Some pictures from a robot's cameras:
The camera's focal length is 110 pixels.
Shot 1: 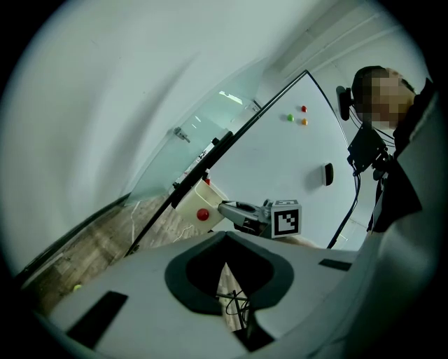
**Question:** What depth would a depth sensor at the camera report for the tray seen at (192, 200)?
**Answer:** Approximately 255 millimeters

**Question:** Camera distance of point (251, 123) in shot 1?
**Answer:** Approximately 330 millimeters

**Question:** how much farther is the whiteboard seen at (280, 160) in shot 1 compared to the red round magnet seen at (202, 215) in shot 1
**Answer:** Approximately 128 millimeters

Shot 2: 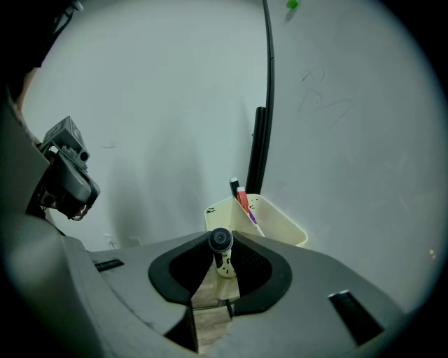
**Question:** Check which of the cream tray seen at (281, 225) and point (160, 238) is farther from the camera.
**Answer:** Point (160, 238)

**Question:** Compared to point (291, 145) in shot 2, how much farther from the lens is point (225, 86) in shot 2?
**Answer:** Approximately 376 millimeters

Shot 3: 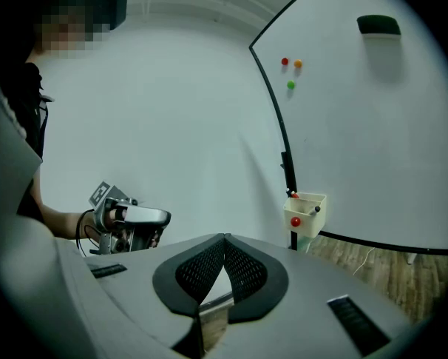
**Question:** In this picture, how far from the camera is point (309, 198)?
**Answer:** Approximately 340 millimeters

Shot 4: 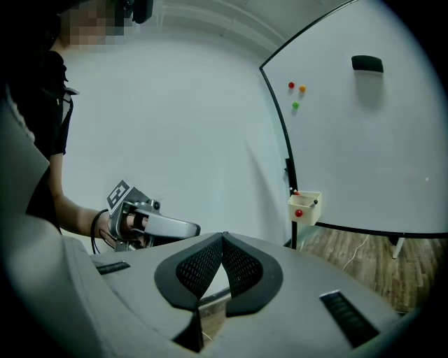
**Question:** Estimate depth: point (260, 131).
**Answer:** Approximately 1013 millimeters

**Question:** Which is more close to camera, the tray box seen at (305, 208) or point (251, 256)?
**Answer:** Point (251, 256)

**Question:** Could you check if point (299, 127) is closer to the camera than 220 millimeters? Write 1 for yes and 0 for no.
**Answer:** 0

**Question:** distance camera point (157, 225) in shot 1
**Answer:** Approximately 1124 millimeters

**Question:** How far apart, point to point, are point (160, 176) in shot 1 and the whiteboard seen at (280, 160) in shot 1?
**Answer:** Approximately 1287 millimeters

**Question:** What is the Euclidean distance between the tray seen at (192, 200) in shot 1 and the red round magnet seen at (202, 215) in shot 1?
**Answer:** Approximately 43 millimeters

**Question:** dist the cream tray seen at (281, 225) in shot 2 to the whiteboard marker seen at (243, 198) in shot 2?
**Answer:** Approximately 68 millimeters

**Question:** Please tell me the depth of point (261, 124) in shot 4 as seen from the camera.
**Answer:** Approximately 1037 millimeters

